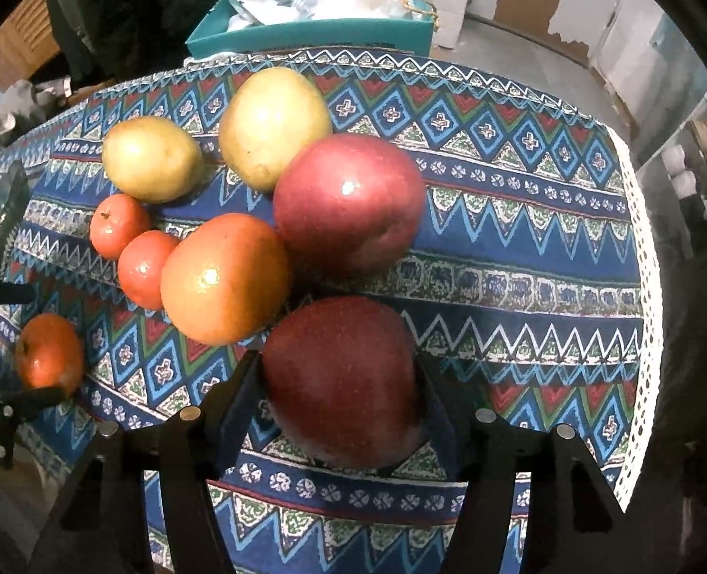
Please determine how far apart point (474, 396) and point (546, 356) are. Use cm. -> 5.0 cm
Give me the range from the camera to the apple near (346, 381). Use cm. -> 8.8 cm
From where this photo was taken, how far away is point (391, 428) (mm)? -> 88 mm
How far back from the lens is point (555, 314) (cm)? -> 14.6 cm
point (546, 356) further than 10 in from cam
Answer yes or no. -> No
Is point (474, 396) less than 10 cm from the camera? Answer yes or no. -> No
